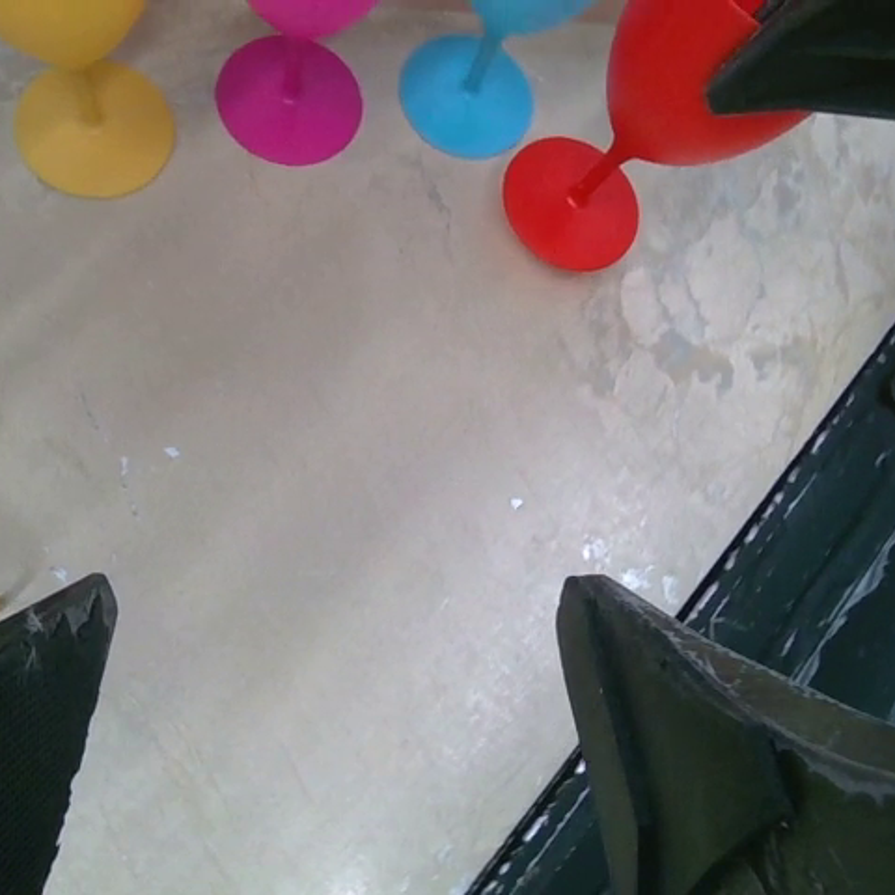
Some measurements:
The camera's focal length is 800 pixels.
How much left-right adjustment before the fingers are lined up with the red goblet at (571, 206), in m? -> right: 0.100m
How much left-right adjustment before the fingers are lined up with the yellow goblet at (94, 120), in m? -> left: 0.137m
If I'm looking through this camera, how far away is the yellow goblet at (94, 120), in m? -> around 0.385m
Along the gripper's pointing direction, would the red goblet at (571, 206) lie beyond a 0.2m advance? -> yep
